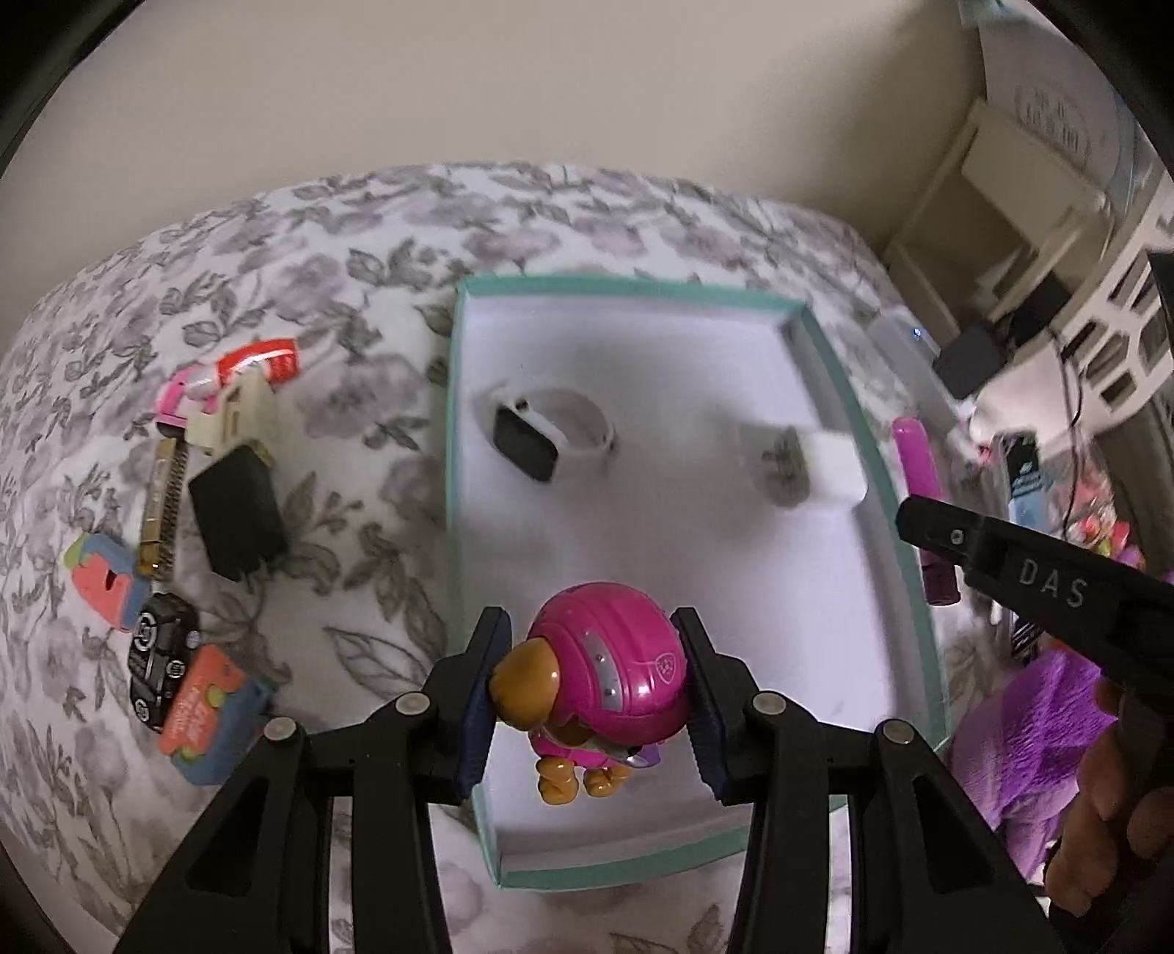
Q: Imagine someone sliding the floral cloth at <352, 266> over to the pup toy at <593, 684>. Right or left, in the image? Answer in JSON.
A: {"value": "right"}
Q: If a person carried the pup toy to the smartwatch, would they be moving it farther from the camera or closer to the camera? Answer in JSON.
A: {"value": "farther"}
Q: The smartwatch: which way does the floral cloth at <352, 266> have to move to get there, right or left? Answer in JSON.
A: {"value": "right"}
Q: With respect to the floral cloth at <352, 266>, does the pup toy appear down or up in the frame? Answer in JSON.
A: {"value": "down"}
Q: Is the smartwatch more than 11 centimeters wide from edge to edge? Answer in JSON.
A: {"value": false}
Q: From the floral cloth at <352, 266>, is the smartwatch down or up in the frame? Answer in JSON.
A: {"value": "down"}
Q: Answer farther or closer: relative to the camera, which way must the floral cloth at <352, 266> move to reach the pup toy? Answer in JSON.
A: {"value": "closer"}
